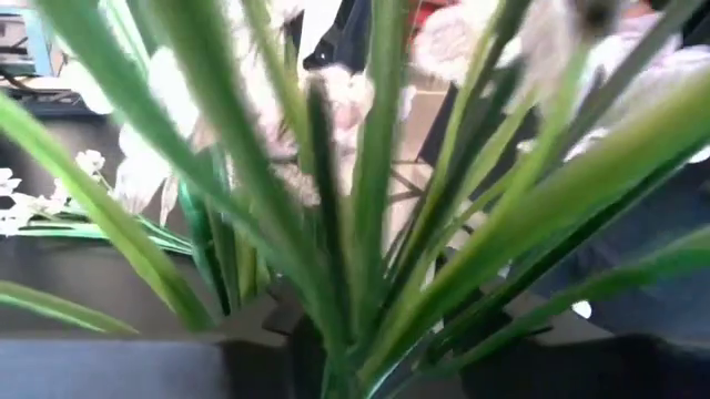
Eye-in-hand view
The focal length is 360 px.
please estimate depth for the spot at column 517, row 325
Estimated at 63 millimeters.
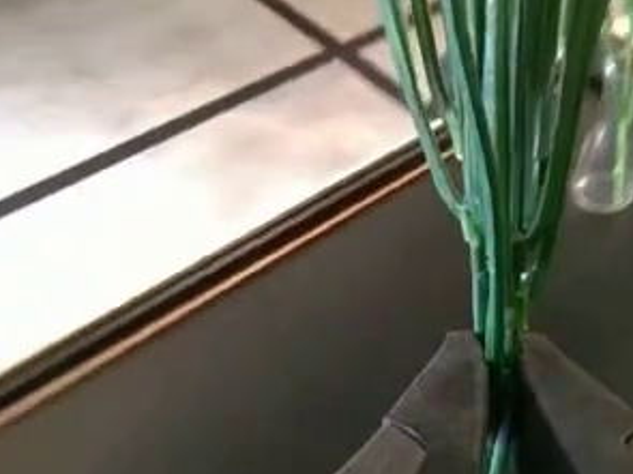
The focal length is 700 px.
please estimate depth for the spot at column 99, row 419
Estimated at 536 millimeters.
